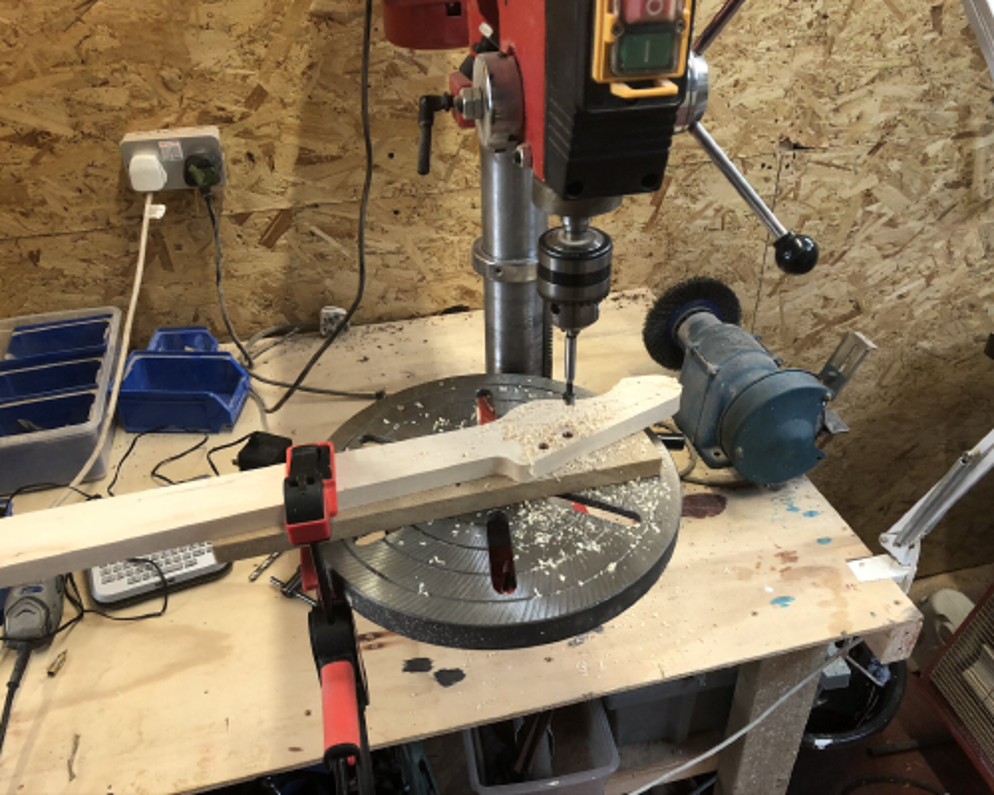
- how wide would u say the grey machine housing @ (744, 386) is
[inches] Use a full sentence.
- The grey machine housing @ (744, 386) has a width of 10.0 inches.
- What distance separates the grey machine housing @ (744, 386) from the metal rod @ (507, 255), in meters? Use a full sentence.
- The straight-line distance between the grey machine housing @ (744, 386) and the metal rod @ (507, 255) is 0.300 meters.
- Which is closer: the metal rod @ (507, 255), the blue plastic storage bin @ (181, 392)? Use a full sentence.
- Weighing the metal rod @ (507, 255) against the blue plastic storage bin @ (181, 392) for camera distance, the nearer is the metal rod.
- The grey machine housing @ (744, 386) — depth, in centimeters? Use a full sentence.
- From the lens, the grey machine housing @ (744, 386) is about 117.2 centimeters away.
